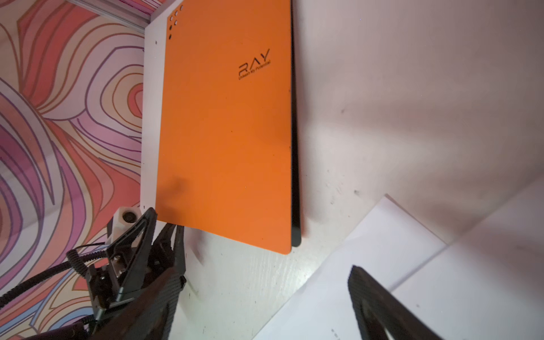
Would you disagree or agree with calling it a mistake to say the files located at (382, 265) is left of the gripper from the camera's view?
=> agree
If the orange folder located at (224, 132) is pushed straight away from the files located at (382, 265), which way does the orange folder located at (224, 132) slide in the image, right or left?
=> left
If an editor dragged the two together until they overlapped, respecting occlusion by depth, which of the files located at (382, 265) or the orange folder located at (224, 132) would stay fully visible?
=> the files
